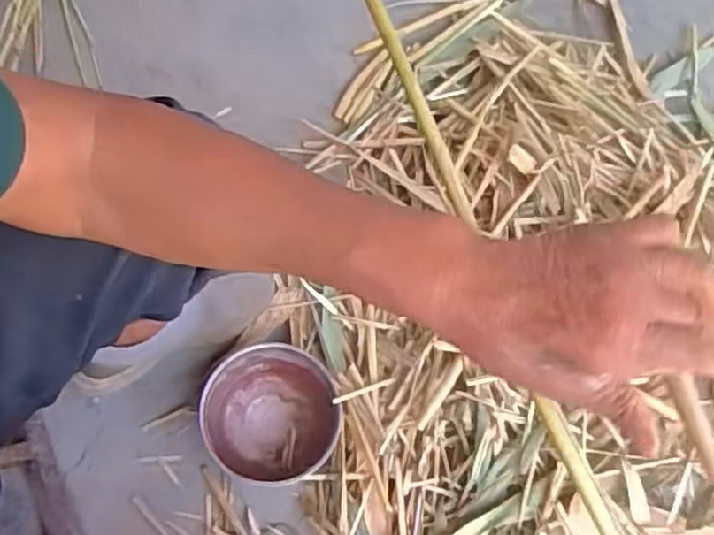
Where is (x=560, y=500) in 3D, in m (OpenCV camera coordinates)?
(0.230, 0.264, 0.808)

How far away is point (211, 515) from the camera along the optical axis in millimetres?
829

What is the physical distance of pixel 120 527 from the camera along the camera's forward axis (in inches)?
32.59

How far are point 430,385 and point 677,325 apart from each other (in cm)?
52.6

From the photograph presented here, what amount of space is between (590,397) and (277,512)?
0.573m

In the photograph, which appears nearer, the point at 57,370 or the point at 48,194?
the point at 48,194

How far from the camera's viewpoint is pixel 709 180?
0.888m

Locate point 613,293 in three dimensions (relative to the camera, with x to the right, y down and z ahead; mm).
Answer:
(120, 12, 336)

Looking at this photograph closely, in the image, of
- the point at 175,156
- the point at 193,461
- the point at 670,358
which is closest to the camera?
the point at 670,358

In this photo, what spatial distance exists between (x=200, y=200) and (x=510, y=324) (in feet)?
0.556

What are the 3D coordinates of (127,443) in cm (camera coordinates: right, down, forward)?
(-27.9, 21.5, 85.7)

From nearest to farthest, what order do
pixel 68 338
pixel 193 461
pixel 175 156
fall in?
pixel 175 156 < pixel 68 338 < pixel 193 461

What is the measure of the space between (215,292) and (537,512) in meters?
0.458

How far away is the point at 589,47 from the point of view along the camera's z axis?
104.4cm

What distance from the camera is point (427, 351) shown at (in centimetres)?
84.7

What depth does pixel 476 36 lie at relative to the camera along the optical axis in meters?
1.069

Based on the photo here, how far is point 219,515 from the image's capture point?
2.721 feet

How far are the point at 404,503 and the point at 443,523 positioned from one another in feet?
0.162

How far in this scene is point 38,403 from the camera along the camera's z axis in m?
0.562

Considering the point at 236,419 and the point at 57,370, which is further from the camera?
the point at 236,419

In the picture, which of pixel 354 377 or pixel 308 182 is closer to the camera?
pixel 308 182

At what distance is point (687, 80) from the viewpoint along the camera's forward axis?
1.078 meters

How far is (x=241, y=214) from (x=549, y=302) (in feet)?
0.529
